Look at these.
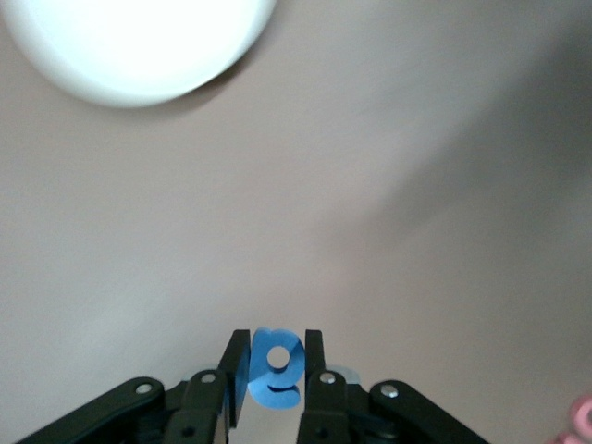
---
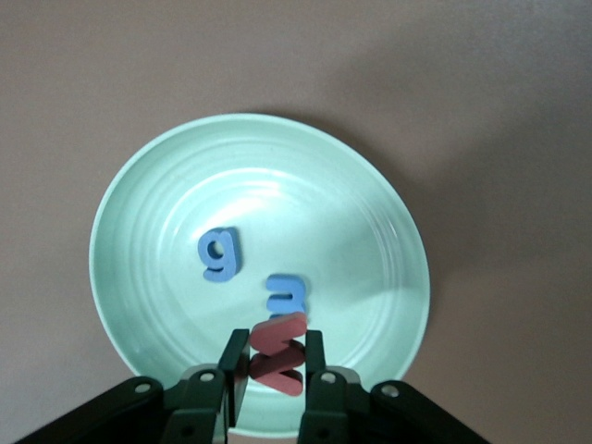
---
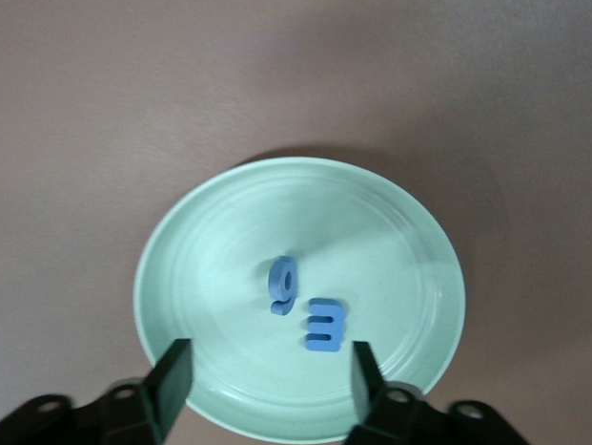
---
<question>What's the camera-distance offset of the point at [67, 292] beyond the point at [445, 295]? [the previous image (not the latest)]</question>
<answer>Along the optical axis, the point at [67, 292] is offset behind the point at [445, 295] by 0.041 meters.</answer>
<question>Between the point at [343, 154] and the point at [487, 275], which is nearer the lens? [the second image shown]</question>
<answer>Looking at the point at [487, 275] and the point at [343, 154], what sits nearer the lens is the point at [343, 154].</answer>
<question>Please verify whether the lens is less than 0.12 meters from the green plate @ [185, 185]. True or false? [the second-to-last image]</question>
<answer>False.</answer>
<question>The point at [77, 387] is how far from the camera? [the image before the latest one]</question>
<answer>The depth of the point at [77, 387] is 0.279 meters.</answer>
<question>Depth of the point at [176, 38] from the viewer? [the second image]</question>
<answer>The distance between the lens and the point at [176, 38] is 0.202 meters.</answer>
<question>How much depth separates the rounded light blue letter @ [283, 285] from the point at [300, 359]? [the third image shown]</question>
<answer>With the rounded light blue letter @ [283, 285] set to zero depth, the point at [300, 359] sits at 0.038 meters.</answer>
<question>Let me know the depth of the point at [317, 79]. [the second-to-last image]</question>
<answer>Relative to the camera, the point at [317, 79] sits at a depth of 0.197 meters.</answer>
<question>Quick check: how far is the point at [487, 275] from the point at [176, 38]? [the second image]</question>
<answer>The point at [487, 275] and the point at [176, 38] sit about 0.226 meters from each other.</answer>
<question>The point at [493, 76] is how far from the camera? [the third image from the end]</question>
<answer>In camera coordinates, the point at [493, 76] has a depth of 0.290 meters.</answer>
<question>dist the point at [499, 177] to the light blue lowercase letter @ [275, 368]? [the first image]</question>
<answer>The point at [499, 177] and the light blue lowercase letter @ [275, 368] are 0.249 meters apart.</answer>
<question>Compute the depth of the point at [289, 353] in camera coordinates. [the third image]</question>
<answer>Measured from the camera, the point at [289, 353] is 0.259 meters away.</answer>
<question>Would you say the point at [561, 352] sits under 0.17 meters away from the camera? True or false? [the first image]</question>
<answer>False.</answer>
